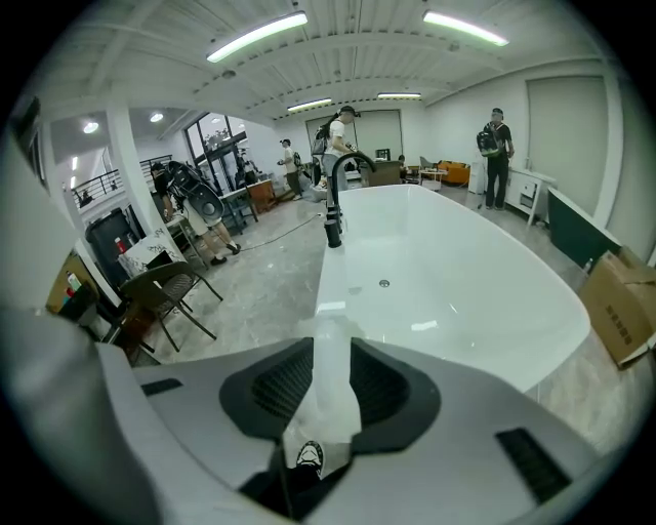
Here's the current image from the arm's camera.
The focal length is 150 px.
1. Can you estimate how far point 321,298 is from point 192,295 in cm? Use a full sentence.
Point 192,295 and point 321,298 sit about 188.3 centimeters from each other.
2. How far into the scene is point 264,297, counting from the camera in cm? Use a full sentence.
The range from the camera to point 264,297 is 119.2 centimeters.
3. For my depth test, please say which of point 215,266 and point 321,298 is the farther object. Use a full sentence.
Between point 321,298 and point 215,266, the one that lies farther from the camera is point 215,266.
